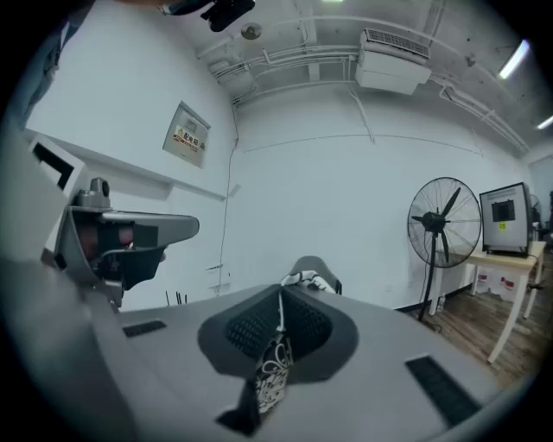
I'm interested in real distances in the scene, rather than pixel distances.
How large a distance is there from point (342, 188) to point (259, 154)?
1122 mm

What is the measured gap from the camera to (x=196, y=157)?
3.646 feet

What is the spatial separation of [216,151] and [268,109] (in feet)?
3.604

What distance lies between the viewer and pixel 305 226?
1386 millimetres

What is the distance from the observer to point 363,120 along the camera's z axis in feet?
4.267

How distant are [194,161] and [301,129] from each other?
52.39 inches

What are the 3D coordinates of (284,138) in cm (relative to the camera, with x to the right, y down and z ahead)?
(6.0, -105.4, 153.8)

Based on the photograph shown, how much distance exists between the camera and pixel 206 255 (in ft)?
4.055

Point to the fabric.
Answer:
(270,380)

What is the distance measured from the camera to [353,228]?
126.0 cm

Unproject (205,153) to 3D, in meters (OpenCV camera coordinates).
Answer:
(-0.803, -0.712, 1.200)

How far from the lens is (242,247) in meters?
1.544

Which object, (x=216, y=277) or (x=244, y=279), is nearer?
(x=216, y=277)

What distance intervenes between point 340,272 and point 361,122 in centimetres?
188.6

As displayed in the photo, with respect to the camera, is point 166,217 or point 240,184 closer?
point 166,217

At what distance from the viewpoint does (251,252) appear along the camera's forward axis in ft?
4.953

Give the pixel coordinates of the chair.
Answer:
[315, 268]

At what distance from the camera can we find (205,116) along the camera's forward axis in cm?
114.1

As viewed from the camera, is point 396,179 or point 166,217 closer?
point 166,217
